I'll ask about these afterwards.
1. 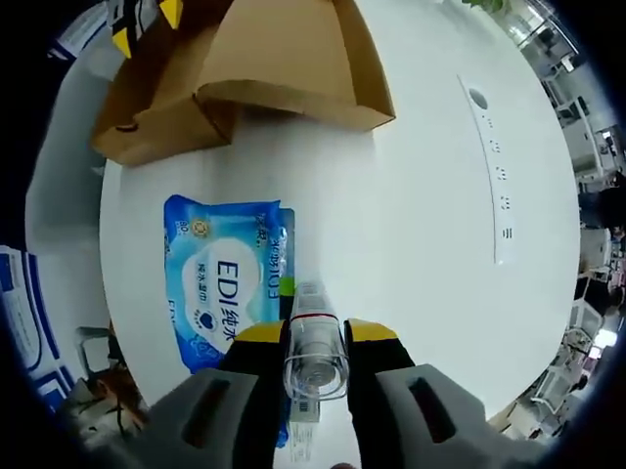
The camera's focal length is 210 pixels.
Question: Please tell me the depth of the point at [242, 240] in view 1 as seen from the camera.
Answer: About 5.9 inches

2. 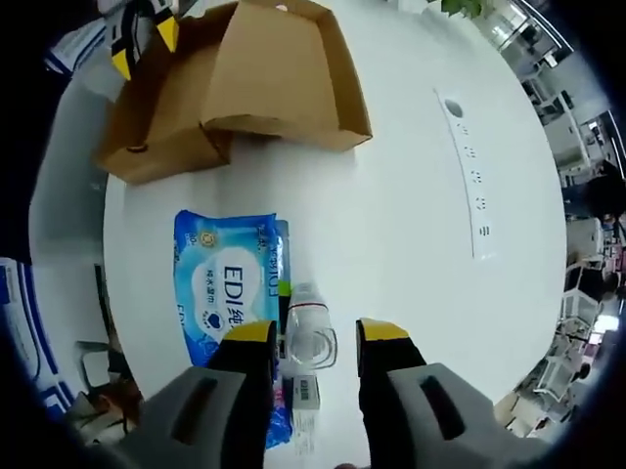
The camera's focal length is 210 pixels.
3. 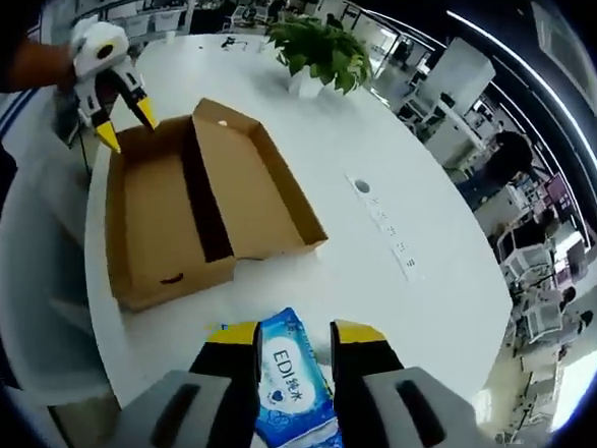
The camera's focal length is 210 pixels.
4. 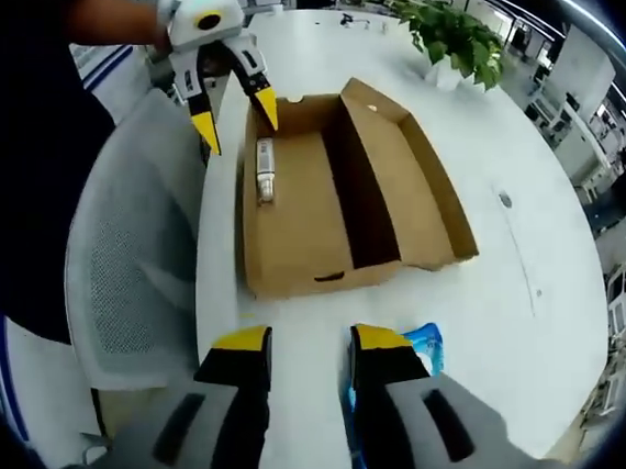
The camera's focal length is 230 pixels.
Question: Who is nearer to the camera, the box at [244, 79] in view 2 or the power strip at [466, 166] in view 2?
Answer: The box

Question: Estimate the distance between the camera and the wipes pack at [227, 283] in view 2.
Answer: About 6.9 inches

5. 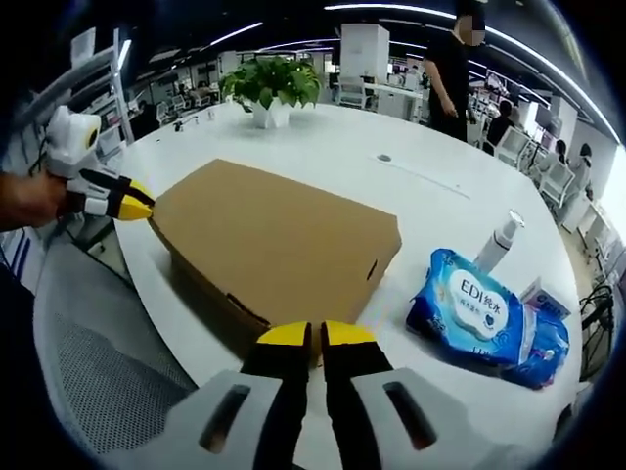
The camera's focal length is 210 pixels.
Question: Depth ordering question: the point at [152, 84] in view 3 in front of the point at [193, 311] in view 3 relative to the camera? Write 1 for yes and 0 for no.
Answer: 0

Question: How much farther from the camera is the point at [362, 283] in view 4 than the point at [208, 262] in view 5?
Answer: 4.1 inches

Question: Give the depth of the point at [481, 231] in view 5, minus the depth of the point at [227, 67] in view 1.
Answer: 7.9 inches

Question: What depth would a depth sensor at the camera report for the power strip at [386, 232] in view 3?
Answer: About 17.6 inches

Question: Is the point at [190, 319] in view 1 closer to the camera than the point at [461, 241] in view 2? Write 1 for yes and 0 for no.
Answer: 1

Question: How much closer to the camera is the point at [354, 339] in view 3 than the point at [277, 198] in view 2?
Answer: 5.3 inches

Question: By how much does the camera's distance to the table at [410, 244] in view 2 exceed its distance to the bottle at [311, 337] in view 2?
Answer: About 5.1 inches

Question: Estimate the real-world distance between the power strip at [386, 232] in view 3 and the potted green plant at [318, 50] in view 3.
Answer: About 22.3 inches

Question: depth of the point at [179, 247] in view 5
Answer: About 6.9 inches

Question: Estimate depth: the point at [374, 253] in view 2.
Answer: About 8.8 inches

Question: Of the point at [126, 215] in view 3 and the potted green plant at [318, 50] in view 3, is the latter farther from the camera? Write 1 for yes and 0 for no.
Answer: 1

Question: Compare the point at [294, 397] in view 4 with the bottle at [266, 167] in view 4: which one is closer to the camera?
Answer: The point at [294, 397] in view 4

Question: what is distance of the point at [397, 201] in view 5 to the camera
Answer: About 14.7 inches

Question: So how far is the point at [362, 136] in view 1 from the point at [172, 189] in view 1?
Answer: About 8.4 inches

